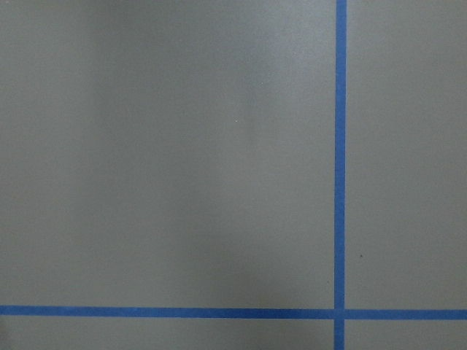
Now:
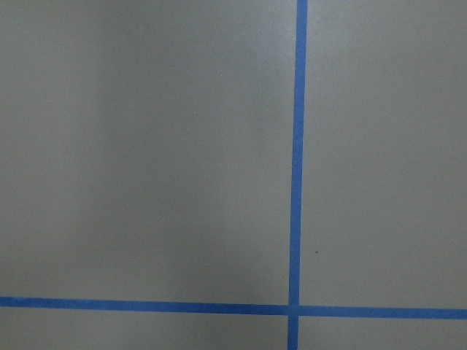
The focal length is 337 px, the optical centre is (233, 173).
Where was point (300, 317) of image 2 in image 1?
[346, 320]
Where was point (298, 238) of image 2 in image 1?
[342, 242]
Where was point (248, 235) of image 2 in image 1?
[292, 240]
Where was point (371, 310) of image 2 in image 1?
[417, 313]
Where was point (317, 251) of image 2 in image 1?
[361, 255]
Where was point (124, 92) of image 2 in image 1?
[167, 101]
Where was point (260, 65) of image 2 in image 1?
[300, 71]
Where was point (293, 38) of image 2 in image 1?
[333, 43]
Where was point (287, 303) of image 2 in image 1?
[332, 307]
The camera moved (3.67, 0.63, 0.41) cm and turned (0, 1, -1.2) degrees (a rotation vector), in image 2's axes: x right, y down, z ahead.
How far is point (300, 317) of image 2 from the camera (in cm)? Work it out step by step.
Match in image 1: (346, 320)
Lens distortion: small
With the camera's turn undone = (346, 320) rotated by (0, -1, 1.2) degrees = (336, 321)
Shift in x = 336 − 300 = 36 px
Pixels from centre = 336 − 233 = 103 px
Depth = (focal length × move right − pixels from centre × move ahead) / shift = (337 × 3.67 − 103 × 0.41) / 36 = (1236.79 − 42.23) / 36 = 1194.56 / 36 = 33.2 cm
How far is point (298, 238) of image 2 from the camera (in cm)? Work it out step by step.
Match in image 1: (342, 242)
Lens distortion: small
With the camera's turn undone = (342, 242) rotated by (0, -1, 1.2) degrees = (334, 244)
Shift in x = 334 − 298 = 36 px
Pixels from centre = 334 − 233 = 101 px
Depth = (focal length × move right − pixels from centre × move ahead) / shift = (337 × 3.67 − 101 × 0.41) / 36 = (1236.79 − 41.41) / 36 = 1195.38 / 36 = 33.2 cm
